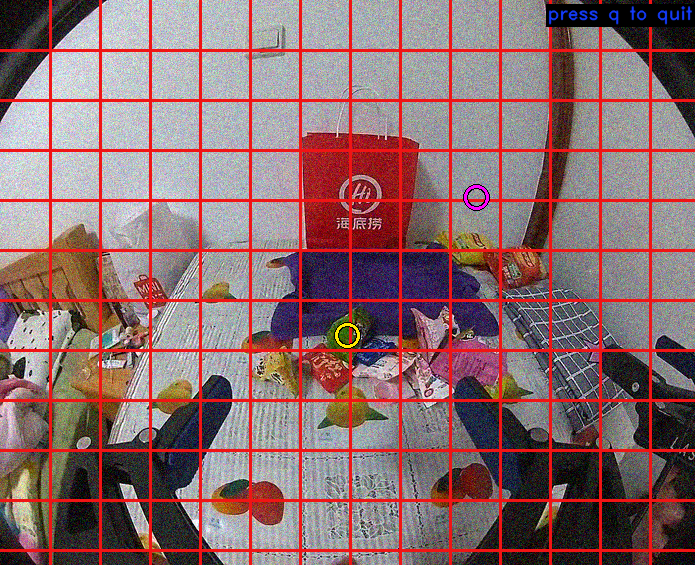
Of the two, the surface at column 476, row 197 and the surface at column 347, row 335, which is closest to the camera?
the surface at column 347, row 335

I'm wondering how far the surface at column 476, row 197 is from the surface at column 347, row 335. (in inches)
22.3 inches

